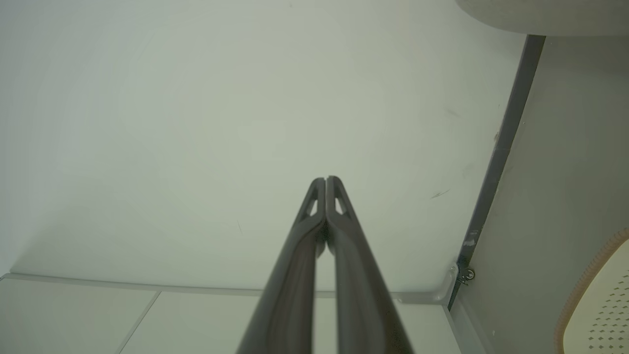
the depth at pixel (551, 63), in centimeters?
55.9 cm.

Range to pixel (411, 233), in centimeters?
89.0 cm.

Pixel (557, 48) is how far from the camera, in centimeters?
53.7 cm.

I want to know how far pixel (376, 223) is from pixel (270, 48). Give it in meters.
0.650 m.

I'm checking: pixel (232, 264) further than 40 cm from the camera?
Yes.

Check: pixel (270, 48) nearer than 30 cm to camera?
No.

